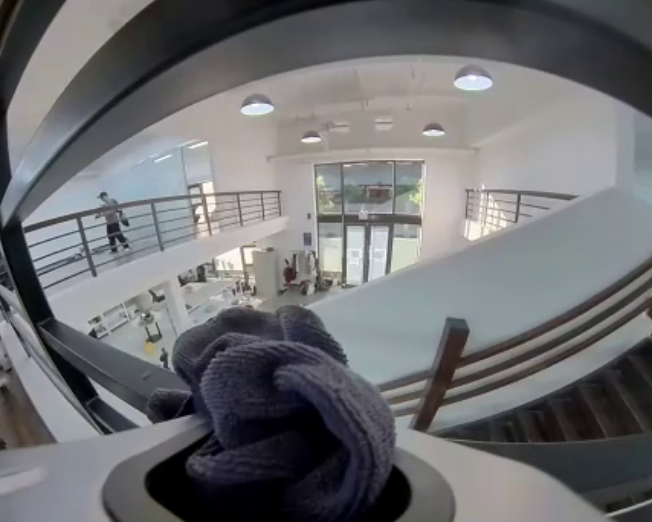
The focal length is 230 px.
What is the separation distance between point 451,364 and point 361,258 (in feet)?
16.255

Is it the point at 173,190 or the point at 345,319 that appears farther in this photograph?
the point at 173,190

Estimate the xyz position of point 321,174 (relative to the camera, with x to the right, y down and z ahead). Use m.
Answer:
(-0.076, -2.124, 5.663)

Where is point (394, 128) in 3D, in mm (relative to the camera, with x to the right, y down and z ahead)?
(1458, -2729, 4596)

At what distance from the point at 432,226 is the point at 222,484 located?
588.2cm

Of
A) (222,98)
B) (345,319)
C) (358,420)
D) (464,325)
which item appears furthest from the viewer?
(222,98)

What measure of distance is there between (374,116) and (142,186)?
506.1 centimetres

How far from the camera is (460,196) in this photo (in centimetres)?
492.3

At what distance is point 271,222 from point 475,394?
4.796m

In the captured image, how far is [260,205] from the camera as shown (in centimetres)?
504.9

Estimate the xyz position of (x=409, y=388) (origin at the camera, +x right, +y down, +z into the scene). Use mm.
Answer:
(570, 790, 1320)

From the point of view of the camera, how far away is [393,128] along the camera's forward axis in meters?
4.597

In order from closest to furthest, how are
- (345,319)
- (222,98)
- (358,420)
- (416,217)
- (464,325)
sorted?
(358,420), (464,325), (345,319), (222,98), (416,217)

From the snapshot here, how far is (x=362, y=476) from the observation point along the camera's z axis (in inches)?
3.32

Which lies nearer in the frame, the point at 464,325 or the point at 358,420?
the point at 358,420

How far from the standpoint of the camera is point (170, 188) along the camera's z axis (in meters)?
3.908

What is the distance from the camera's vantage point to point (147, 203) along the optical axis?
7.352 feet

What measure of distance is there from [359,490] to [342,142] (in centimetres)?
558.9

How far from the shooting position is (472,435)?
43.68 inches

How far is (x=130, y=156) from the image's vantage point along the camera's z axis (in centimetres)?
362.0

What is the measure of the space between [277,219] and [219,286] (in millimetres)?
2211

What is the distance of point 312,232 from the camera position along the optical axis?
5951 mm

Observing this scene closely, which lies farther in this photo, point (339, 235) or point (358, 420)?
point (339, 235)
